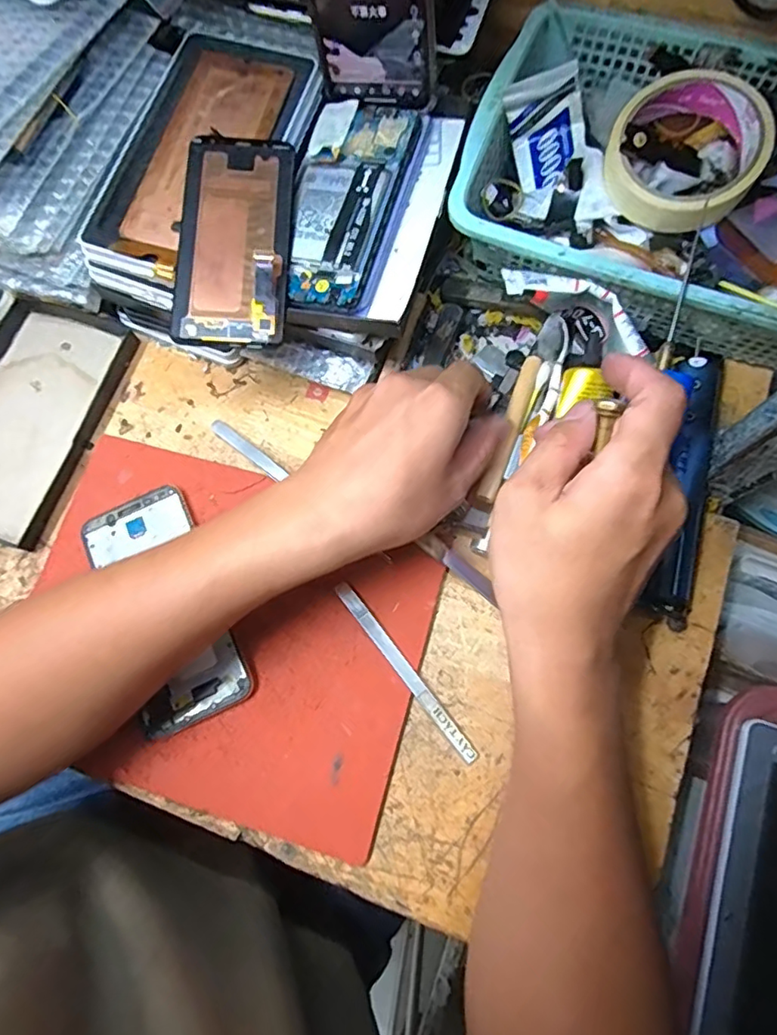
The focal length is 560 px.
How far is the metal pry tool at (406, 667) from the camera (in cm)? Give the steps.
Edge pixels: (338, 585), (473, 762)
True size parallel to the image plane ≈ 13.5 cm
Size in pixels = √((473 − 338)² + (762 − 585)²) = 223 px
Distance from the camera = focal length × true size ÷ size in pixels = 560 × 13.5 ÷ 223 = 33.9 cm
